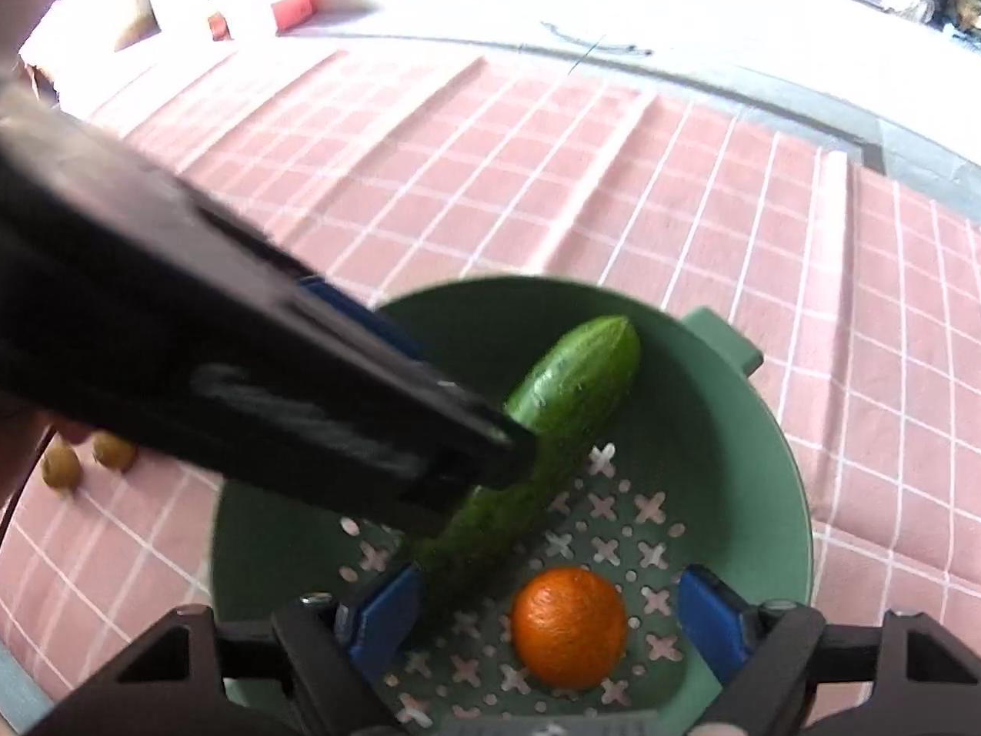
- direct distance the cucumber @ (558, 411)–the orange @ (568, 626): 7.2 centimeters
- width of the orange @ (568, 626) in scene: 4.0 centimeters
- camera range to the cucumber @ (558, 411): 19.7 centimeters
